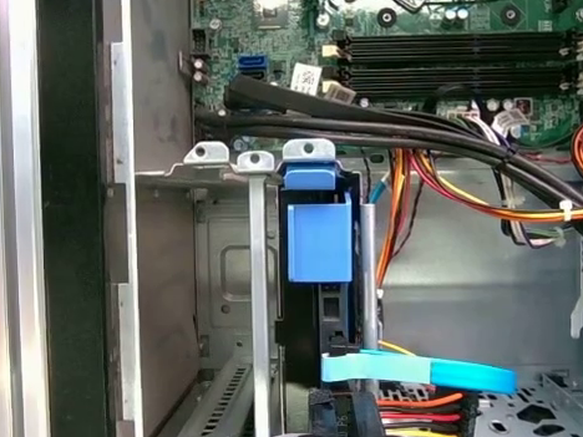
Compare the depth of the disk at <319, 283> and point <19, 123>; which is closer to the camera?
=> the disk at <319, 283>
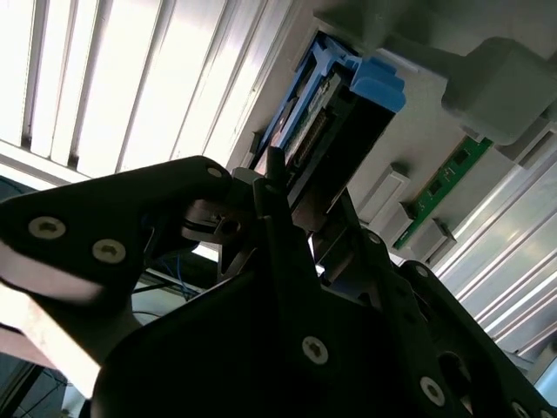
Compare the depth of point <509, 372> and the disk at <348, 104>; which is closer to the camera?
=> point <509, 372>
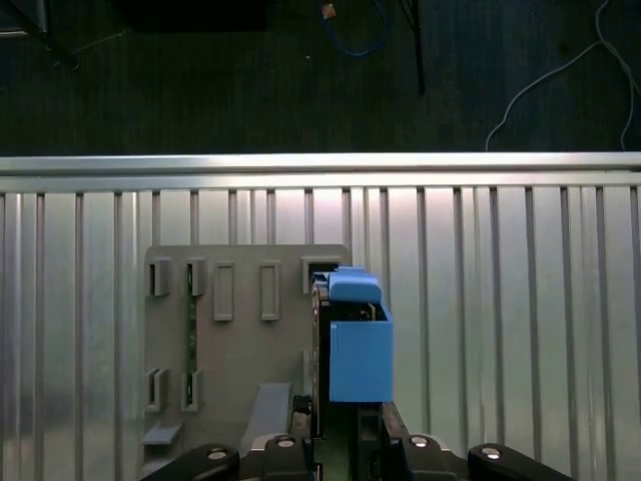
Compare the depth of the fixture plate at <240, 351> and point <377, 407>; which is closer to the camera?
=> point <377, 407>
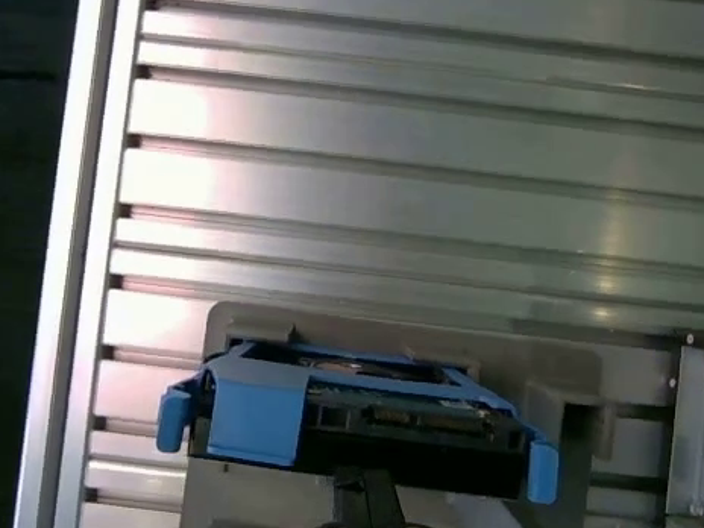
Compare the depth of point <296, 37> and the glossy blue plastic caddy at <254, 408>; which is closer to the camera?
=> the glossy blue plastic caddy at <254, 408>
